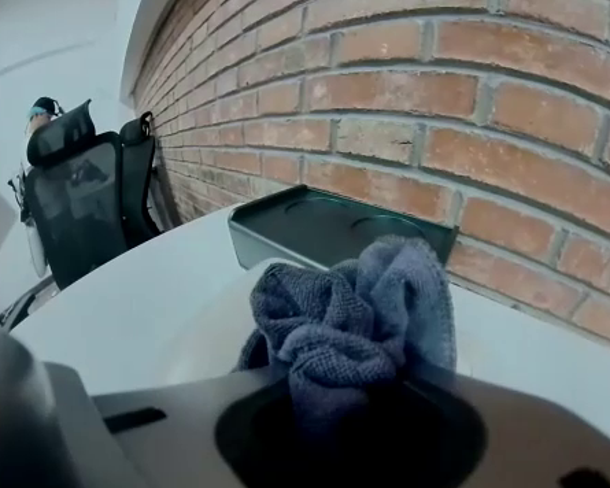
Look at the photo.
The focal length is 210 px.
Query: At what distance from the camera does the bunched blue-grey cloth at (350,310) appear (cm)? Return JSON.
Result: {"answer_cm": 8.3}
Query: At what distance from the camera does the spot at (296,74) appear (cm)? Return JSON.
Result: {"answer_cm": 27.0}
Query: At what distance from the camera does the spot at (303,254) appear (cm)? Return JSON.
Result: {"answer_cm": 19.5}
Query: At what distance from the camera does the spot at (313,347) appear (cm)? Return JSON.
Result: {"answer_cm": 7.6}
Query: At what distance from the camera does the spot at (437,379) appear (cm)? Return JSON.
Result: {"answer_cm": 6.1}
